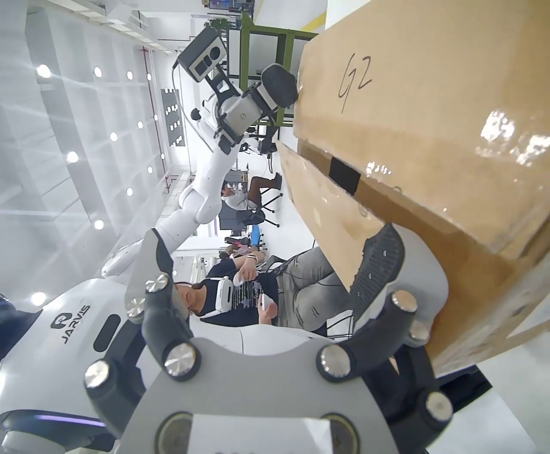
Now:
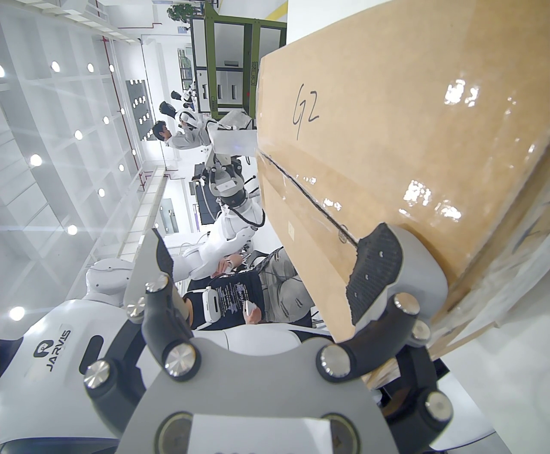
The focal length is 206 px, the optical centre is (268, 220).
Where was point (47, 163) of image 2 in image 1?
[82, 160]
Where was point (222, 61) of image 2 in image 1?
[255, 70]
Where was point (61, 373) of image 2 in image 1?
[75, 347]
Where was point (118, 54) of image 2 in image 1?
[156, 64]
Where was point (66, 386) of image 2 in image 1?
[78, 361]
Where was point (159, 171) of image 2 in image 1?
[184, 176]
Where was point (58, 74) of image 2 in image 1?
[99, 79]
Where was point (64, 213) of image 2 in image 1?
[93, 209]
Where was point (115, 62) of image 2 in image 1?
[153, 71]
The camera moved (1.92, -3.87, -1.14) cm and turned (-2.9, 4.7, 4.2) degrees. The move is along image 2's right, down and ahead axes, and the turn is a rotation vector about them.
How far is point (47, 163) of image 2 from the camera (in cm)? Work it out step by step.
In image 1: (82, 160)
Lens distortion: too large to triangulate
Depth by eye ≈ 363.4 cm
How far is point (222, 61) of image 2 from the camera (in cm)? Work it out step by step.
In image 1: (255, 70)
Lens distortion: too large to triangulate
Depth by eye ≈ 161.7 cm
